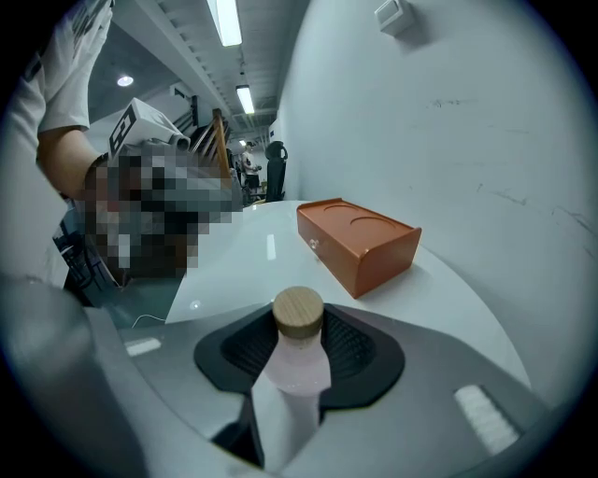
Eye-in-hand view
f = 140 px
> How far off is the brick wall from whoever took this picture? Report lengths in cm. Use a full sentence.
I can't see the brick wall here.
> Give the pixel coordinates of the small bottle.
<297, 367>
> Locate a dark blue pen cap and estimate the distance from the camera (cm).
I'd need a view that shows the dark blue pen cap, and this one doesn't.
> Which object, the round wooden cap or the spot at <264, 224>, has more distance to the camera? Use a full sentence.
Out of the round wooden cap and the spot at <264, 224>, the one further from the camera is the spot at <264, 224>.
> What distance separates the spot at <202, 126> from the camera? Report lengths in cm. Use a full sentence.
From the lens, the spot at <202, 126> is about 361.1 cm away.
> How far do you reckon the spot at <318, 223> is from the spot at <323, 268>? Report lengths in cm. Use a full sentence.
The actual distance between the spot at <318, 223> and the spot at <323, 268> is close to 8.8 cm.
